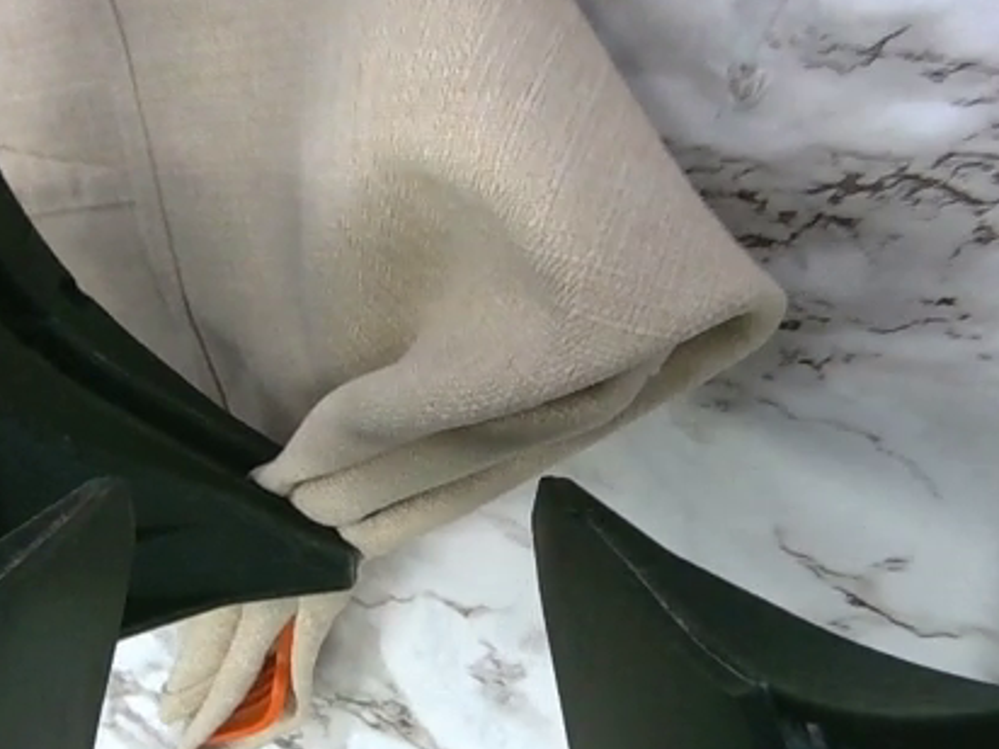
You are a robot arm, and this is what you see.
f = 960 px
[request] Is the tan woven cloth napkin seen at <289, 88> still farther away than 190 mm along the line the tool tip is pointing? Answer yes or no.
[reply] no
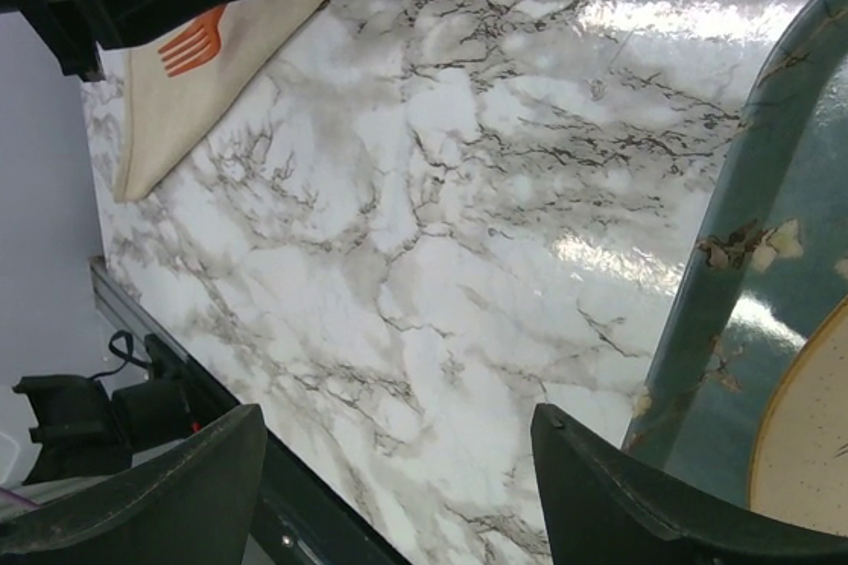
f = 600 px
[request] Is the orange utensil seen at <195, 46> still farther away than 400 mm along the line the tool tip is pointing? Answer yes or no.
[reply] no
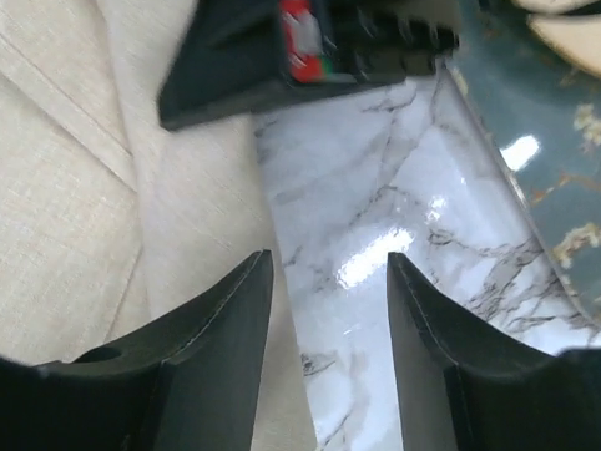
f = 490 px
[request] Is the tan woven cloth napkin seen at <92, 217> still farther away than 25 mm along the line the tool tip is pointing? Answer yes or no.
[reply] yes
